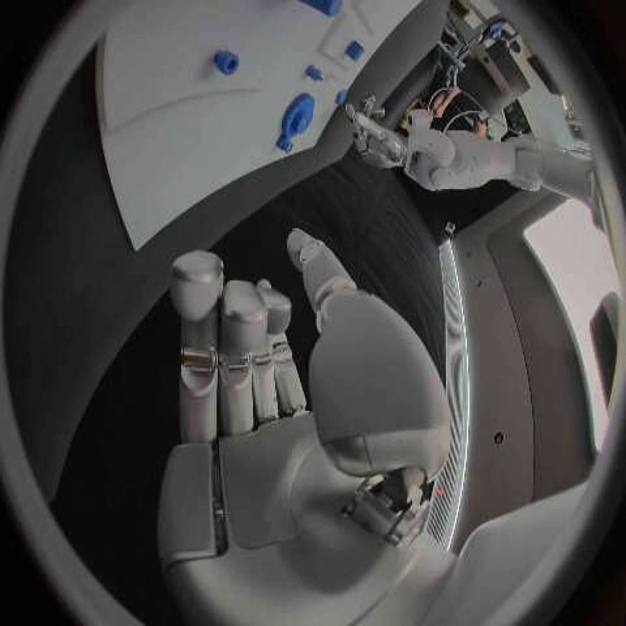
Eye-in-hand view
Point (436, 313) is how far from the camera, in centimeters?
150.1 cm

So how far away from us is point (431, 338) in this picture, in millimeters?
1309 mm

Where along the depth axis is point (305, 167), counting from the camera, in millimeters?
429 mm

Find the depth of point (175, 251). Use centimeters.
20.5 cm

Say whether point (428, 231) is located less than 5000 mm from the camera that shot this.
yes

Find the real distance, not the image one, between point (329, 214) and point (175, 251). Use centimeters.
95.6 cm

